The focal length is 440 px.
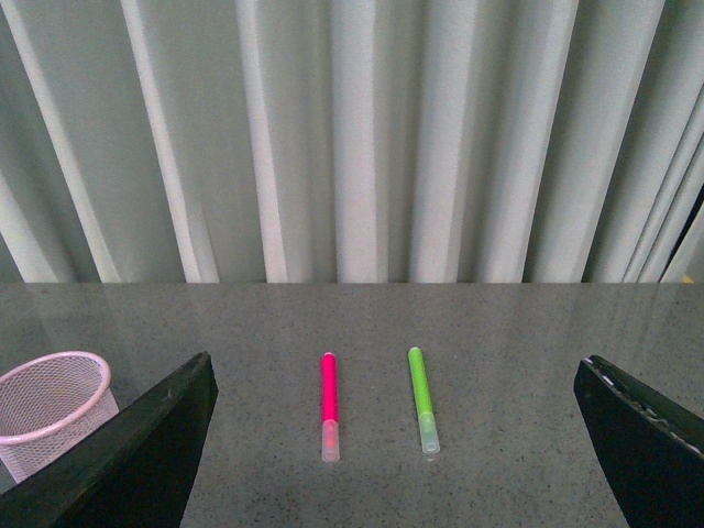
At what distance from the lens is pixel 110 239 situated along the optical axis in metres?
0.63

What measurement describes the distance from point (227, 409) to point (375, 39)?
0.43 m

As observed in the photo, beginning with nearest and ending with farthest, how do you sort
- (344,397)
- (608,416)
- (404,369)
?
1. (608,416)
2. (344,397)
3. (404,369)

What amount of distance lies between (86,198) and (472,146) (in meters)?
0.52

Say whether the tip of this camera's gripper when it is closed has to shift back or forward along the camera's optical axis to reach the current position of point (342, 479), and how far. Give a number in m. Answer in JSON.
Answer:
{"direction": "forward", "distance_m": 0.272}

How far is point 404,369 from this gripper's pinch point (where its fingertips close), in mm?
405

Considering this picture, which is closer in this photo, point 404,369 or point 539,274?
point 404,369

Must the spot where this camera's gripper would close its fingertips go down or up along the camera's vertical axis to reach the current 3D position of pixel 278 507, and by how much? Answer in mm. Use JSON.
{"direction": "down", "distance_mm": 170}

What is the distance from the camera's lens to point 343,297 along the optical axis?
2.065ft

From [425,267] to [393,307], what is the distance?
95 millimetres

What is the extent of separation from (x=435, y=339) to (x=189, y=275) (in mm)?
378

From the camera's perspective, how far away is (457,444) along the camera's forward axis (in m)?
0.40

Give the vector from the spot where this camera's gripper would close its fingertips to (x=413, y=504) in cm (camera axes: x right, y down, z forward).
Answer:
(4.1, 16.8, 25.1)

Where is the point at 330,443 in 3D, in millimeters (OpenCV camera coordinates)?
(-20, 158, 395)

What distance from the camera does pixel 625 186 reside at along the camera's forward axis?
1.936ft

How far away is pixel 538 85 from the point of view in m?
0.51

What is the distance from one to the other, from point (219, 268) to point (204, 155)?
0.574ft

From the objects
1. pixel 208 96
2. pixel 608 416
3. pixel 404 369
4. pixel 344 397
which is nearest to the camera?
pixel 608 416

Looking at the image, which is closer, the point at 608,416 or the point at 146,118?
the point at 608,416

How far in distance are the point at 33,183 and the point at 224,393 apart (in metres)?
0.43

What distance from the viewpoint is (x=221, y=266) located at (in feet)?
2.20

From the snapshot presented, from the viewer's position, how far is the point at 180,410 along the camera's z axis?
83 mm

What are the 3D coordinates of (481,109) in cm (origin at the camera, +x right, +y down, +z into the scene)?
(16.4, -20.5, 55.8)

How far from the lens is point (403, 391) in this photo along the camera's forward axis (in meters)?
0.46

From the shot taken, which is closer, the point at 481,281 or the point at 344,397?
the point at 344,397

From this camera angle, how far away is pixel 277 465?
0.39 metres

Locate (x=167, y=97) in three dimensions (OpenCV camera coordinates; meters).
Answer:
(-0.220, -0.204, 0.517)
